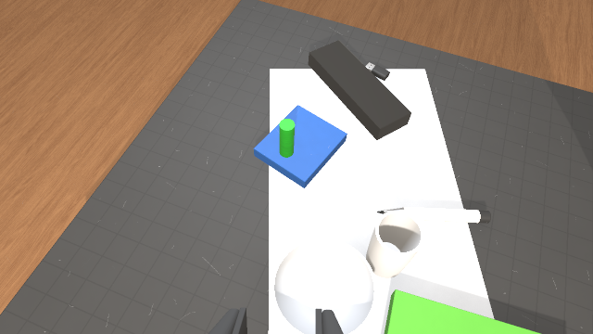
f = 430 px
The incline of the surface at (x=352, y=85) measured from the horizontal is 0°.
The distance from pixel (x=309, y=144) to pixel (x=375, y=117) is 3.7 in.
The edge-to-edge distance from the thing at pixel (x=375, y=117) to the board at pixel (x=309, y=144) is 1.4 in.
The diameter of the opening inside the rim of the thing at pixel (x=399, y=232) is 1.6 in.
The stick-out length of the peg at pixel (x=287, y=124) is 2.1 in.
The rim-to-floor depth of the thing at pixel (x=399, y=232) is 2.5 in.
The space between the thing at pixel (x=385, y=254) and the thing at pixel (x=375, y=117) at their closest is 5.5 in.
